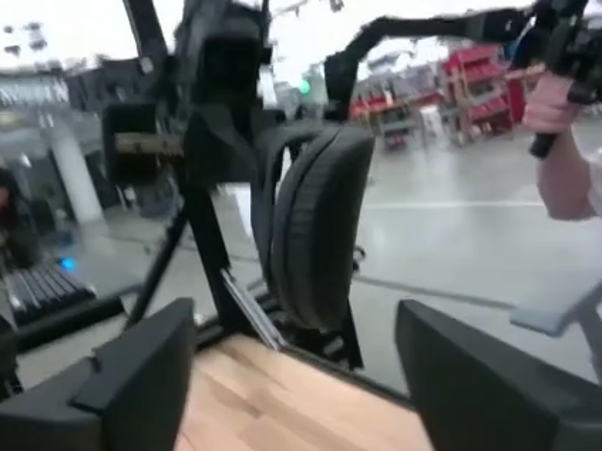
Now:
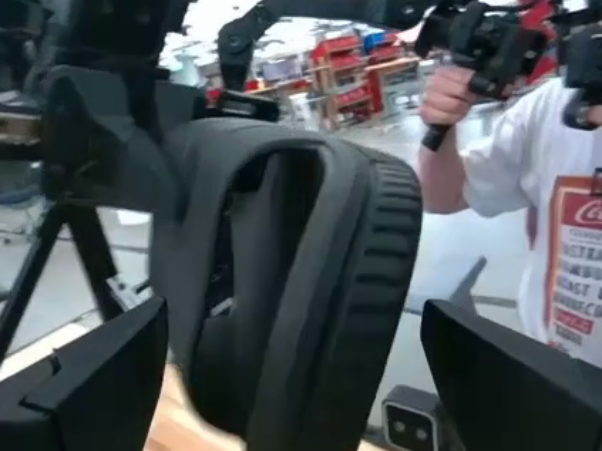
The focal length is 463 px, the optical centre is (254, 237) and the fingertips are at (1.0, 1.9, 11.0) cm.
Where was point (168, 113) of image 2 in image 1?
[257, 125]
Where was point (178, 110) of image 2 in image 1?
[263, 127]
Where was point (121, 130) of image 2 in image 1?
[229, 138]
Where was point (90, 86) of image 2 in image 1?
[210, 114]
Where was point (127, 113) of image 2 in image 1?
[232, 127]
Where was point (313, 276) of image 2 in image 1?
[282, 215]
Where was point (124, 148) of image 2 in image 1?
[232, 149]
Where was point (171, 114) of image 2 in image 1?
[259, 125]
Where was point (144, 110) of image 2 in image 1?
[244, 124]
